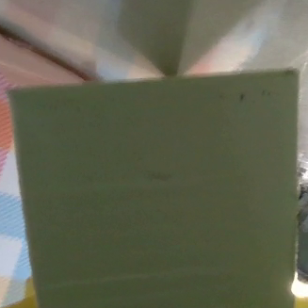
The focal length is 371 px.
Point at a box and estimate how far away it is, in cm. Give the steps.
Position in the image: (154, 219)
Endpoints: (26, 228), (296, 228)
Span in pixels = 296 - 26 = 270 px
Real span: about 4.1 cm
Depth = focal length * real span / span in pixels = 371 * 4.1 / 270 = 5.6 cm
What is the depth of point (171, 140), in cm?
5.3
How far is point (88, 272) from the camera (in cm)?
5.7
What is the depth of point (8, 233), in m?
0.77
